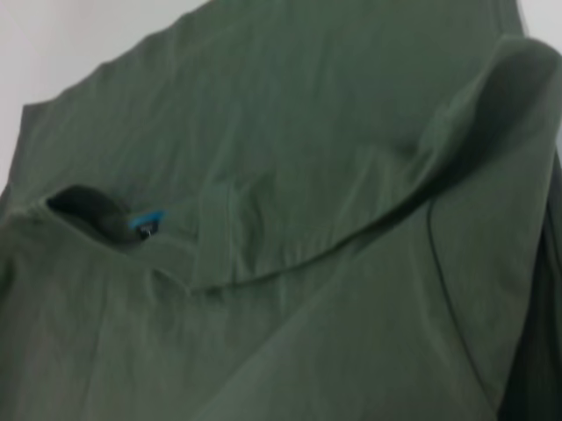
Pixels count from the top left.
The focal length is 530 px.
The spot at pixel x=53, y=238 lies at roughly 18.3 inches from the camera.
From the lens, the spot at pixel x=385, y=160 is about 11.2 inches away.
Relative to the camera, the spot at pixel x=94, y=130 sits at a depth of 20.6 inches.
